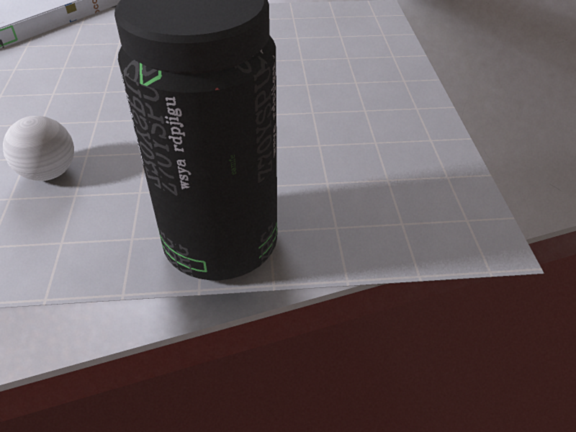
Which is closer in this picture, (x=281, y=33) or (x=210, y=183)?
(x=210, y=183)

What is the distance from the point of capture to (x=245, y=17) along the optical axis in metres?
0.194

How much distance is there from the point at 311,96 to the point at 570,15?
0.964ft

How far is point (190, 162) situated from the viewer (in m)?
0.219

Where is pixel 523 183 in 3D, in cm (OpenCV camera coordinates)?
(15.0, -2.0, 33.9)

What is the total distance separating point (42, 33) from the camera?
47.6cm

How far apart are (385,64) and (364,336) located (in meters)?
0.711

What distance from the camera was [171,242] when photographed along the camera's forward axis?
0.867 ft

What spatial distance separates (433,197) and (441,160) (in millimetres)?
39

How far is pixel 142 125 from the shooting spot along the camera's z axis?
216 mm

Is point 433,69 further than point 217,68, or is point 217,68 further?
point 433,69

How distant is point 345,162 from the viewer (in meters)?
0.352

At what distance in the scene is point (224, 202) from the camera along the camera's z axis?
237mm

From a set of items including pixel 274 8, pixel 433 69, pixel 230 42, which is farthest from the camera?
pixel 274 8

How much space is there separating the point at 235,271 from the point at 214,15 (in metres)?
0.128

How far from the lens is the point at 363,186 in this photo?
335mm

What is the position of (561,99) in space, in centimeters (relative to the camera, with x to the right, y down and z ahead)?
(21.0, -8.9, 40.9)
